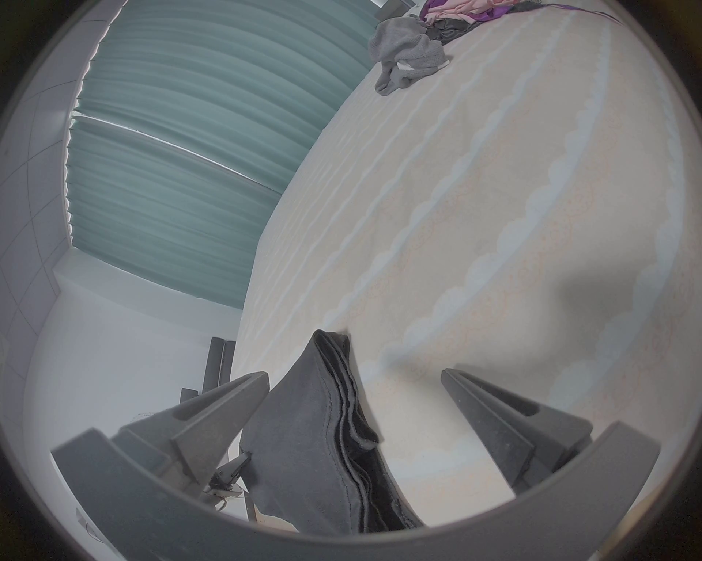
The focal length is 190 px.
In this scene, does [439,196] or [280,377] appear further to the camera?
[280,377]

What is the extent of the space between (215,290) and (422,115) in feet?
8.274

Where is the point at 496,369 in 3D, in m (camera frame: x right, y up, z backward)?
(0.074, -0.045, -0.076)

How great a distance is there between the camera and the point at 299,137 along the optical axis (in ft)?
3.913

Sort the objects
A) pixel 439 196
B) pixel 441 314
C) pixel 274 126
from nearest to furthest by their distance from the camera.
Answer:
pixel 441 314 → pixel 439 196 → pixel 274 126

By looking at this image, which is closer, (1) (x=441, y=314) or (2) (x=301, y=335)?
(1) (x=441, y=314)

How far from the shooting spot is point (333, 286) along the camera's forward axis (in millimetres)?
226

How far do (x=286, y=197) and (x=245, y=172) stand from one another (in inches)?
28.97

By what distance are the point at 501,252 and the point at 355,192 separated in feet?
0.722

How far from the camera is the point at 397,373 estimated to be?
123mm

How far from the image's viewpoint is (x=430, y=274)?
0.128 m

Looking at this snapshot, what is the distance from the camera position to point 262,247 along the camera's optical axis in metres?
1.000

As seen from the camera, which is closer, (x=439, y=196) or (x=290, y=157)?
(x=439, y=196)

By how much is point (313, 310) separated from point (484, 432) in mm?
223

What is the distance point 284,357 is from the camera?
27.7 cm

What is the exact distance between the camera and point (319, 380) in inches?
6.52

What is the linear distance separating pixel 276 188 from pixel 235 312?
1.662 meters

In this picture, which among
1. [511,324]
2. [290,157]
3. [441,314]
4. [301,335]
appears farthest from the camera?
[290,157]

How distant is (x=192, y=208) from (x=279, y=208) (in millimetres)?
1060

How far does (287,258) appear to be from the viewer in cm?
44.0

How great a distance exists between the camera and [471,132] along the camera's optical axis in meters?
0.126

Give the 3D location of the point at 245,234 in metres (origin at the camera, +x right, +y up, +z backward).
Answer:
(-0.999, 0.446, -1.645)

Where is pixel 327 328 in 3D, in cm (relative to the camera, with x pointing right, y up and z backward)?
(-2.5, -5.4, -20.9)
